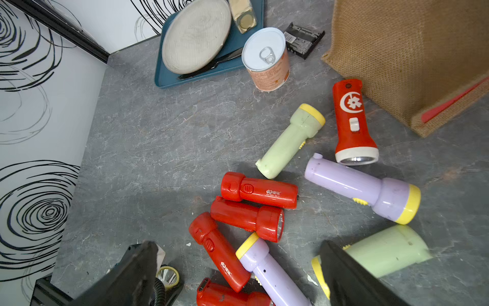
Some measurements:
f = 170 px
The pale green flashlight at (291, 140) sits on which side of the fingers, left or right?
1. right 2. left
1. right
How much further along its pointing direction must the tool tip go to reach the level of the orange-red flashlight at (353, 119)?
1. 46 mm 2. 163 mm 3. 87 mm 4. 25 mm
2. 163 mm
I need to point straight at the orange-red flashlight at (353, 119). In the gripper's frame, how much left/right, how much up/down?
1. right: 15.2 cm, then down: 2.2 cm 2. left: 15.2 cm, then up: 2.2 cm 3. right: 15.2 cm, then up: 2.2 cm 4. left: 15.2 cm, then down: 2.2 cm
3. right: 15.2 cm, then up: 2.2 cm
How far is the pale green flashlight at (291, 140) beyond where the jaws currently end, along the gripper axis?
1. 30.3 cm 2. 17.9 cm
2. 17.9 cm
